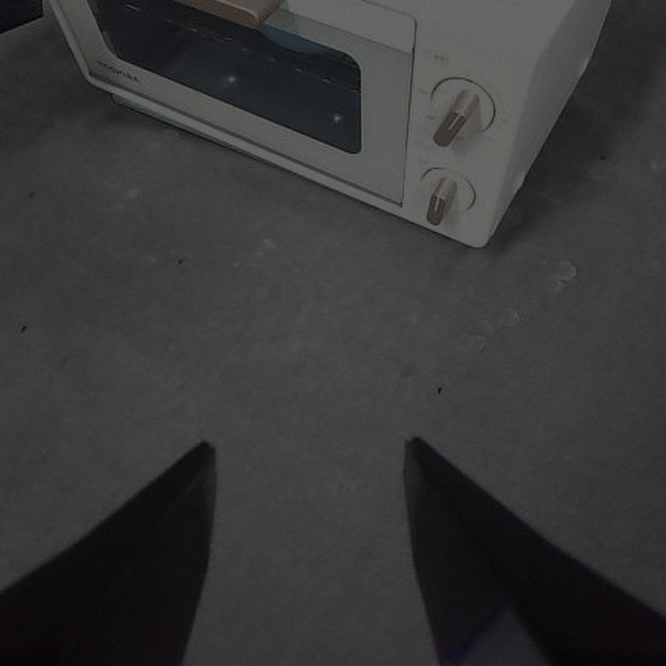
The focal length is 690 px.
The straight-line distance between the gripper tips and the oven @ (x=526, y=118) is 30 cm.
